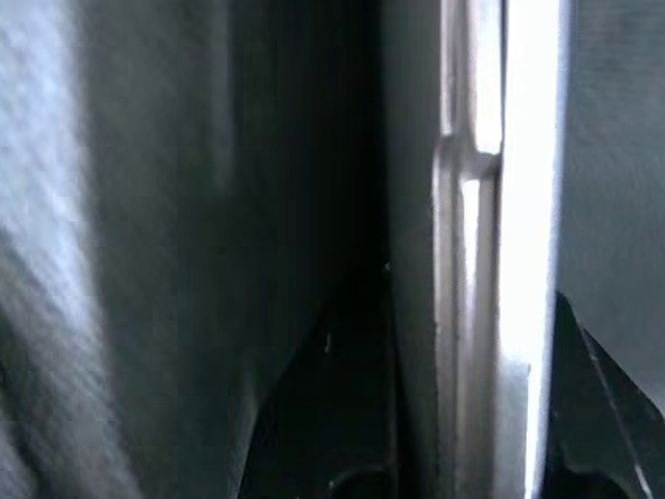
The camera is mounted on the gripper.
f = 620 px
Taking depth into account, the surface at (541, 424) and the surface at (228, 144) are 2 in apart.
In camera coordinates, the surface at (232, 75) has a depth of 3 in.
distance from the surface at (73, 481) to the surface at (232, 75) is roughly 2 in
Looking through the camera, the surface at (228, 144) is about 3 in away.
In camera coordinates, the surface at (228, 106) has a depth of 3 in.
The estimated depth of the surface at (541, 424) from the camera is 2 in.
The distance from the camera to the surface at (73, 481) is 3 in.
